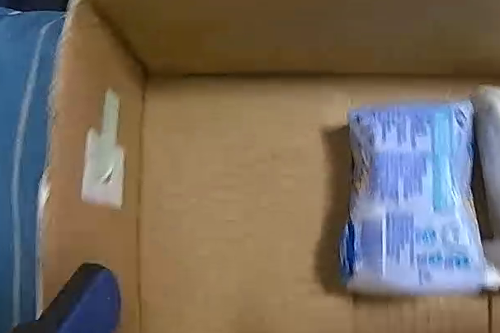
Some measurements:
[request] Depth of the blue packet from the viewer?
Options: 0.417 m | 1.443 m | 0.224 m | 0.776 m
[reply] 0.224 m
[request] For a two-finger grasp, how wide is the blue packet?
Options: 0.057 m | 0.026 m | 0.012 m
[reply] 0.057 m
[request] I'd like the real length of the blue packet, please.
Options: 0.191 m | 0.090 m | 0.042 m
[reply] 0.090 m
